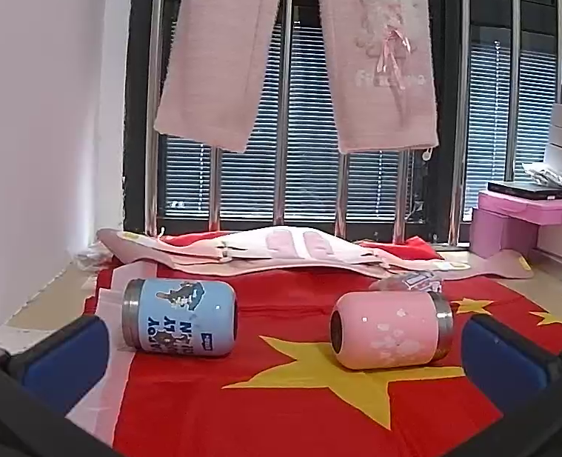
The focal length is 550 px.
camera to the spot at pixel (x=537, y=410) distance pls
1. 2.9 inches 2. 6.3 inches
1.
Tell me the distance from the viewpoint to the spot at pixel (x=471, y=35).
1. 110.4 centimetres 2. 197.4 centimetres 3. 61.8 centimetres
1.
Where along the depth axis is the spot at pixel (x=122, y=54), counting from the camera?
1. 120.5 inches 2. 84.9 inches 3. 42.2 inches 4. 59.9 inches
3.
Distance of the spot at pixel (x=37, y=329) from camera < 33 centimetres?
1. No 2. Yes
1.
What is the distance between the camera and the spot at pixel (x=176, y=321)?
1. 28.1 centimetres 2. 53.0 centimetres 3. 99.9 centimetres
2.
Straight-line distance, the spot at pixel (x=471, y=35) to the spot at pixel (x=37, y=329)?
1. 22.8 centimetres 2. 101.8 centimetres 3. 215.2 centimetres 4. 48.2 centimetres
2.
